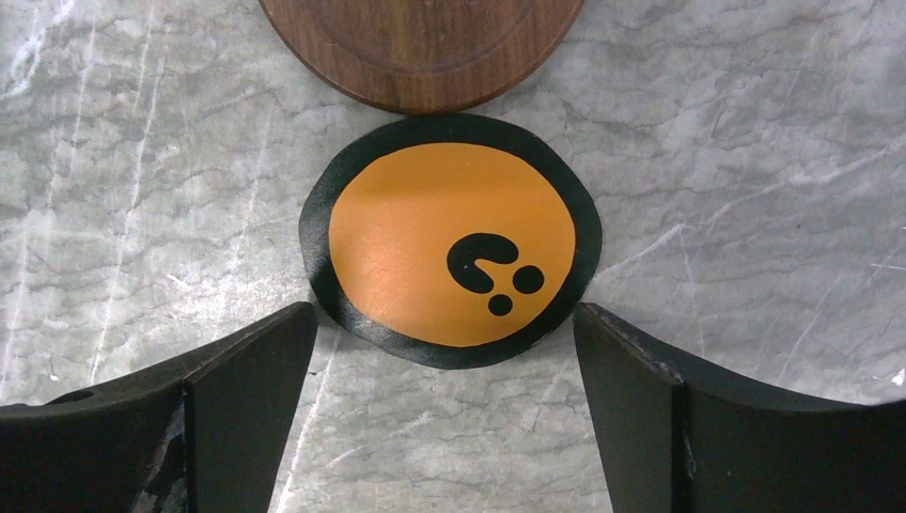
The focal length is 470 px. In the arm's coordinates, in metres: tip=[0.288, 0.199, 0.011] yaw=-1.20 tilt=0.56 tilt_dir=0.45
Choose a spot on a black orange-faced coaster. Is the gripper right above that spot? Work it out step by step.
Black orange-faced coaster: at (451, 234)
Where the gripper would land: (443, 312)
Offset right in the image ≈ 0.003 m
Offset up in the image ≈ 0.026 m
Image right, in the arm's axes = (cos(yaw), sin(yaw)) = (cos(-1.20), sin(-1.20)) = (0.362, -0.932)
Image up, in the arm's axes = (-sin(yaw), cos(yaw)) = (0.932, 0.362)
Move = offset right × image right + offset up × image up = 0.003 × (0.362, -0.932) + 0.026 × (0.932, 0.362) = (0.025, 0.007) m
Goal = tip + move = (0.288, 0.199) + (0.025, 0.007) = (0.313, 0.206) m
Distance to move = √(0.025² + 0.007²) = 0.026 m
Lined up (within 0.02 m)? 0.026 ≥ 0.02, so no
